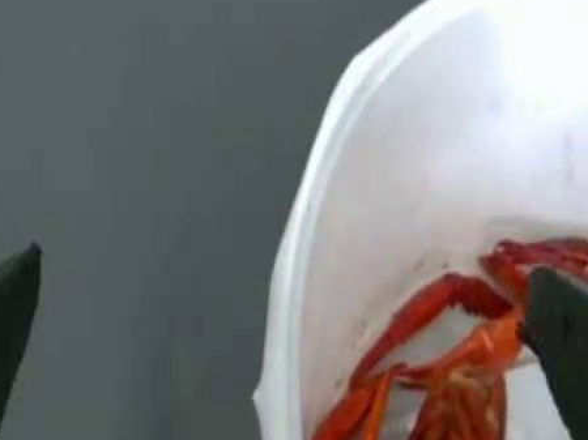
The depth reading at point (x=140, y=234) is 25.6 centimetres.
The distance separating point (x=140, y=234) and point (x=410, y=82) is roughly 12.2 centimetres.
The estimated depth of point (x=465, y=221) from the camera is 23.2 centimetres.
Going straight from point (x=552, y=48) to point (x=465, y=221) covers 4.9 centimetres.
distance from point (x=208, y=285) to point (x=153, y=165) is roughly 5.2 centimetres
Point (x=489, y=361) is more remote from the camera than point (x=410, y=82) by 3.5 centimetres.
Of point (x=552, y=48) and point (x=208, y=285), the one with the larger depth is point (x=208, y=285).
